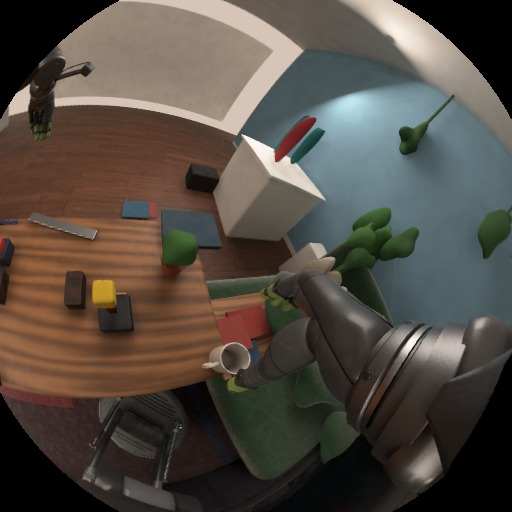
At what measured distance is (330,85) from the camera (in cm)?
162.7

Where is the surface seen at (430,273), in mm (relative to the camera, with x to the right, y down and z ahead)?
(1632, 164, 1045)

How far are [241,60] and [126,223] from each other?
614.9cm

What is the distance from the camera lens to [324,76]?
1.653 m

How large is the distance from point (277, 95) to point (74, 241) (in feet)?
13.377

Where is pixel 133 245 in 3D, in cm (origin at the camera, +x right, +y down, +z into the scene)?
(-42.2, -3.6, 50.0)

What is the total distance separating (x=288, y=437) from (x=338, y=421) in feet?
1.086

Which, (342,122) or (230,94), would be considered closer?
(342,122)

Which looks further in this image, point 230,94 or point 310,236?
point 230,94

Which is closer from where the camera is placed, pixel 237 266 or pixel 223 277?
pixel 223 277

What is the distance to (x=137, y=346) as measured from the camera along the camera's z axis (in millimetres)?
355

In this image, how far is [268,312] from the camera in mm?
919

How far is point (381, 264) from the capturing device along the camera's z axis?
147.0 centimetres

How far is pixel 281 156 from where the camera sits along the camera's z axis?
149.4cm

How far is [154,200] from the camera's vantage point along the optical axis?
62.41 inches

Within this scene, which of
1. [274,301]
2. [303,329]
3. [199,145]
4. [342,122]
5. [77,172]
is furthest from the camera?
[199,145]

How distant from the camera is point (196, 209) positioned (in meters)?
1.868

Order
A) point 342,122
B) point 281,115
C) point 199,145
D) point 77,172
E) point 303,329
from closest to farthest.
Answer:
point 303,329 → point 77,172 → point 342,122 → point 281,115 → point 199,145

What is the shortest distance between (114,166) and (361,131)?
3.064 m

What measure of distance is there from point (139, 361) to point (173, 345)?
115mm

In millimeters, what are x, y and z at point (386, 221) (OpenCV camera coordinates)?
(1199, -317, 1273)

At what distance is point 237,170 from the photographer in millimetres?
1717

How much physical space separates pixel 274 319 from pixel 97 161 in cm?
262.9
